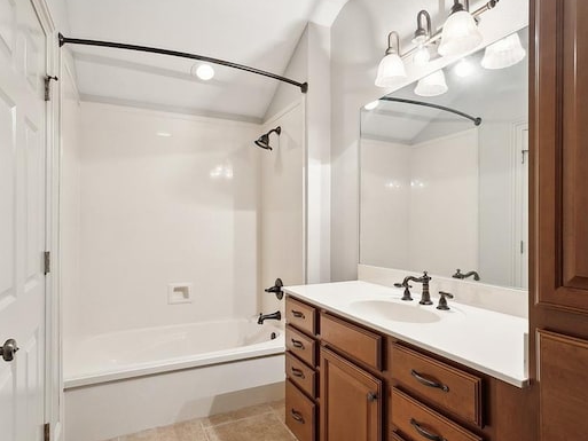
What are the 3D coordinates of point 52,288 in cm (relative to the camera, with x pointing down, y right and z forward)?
(32, -114, 153)

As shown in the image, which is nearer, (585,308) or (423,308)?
(585,308)

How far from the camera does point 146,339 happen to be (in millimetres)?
2726

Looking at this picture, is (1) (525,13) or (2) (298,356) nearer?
(1) (525,13)

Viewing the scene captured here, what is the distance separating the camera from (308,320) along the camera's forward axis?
1.58 m

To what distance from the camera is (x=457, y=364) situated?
909 mm

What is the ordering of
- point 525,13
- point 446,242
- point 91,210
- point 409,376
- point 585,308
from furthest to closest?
point 91,210 > point 446,242 > point 525,13 > point 409,376 > point 585,308

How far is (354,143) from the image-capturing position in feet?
7.26

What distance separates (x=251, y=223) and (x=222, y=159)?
2.16ft

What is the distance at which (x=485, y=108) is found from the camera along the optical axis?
1.48 meters

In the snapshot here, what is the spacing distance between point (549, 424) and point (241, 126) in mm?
2974

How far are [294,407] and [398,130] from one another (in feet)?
5.30

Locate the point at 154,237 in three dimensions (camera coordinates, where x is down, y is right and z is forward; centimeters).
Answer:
(15, -121, 283)

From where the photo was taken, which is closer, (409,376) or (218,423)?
(409,376)

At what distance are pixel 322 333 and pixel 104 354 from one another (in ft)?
6.60

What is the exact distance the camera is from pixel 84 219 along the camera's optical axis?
8.47 ft

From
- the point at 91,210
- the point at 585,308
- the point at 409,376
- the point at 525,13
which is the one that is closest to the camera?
the point at 585,308

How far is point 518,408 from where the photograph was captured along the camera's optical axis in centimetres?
78

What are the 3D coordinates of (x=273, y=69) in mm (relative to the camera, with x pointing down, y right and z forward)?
(-1216, -170, 2714)

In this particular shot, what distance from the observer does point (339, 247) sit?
2.35 metres

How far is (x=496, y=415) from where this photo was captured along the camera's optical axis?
0.82 metres

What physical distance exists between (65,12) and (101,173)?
1.11 m

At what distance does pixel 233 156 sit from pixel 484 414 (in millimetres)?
2746
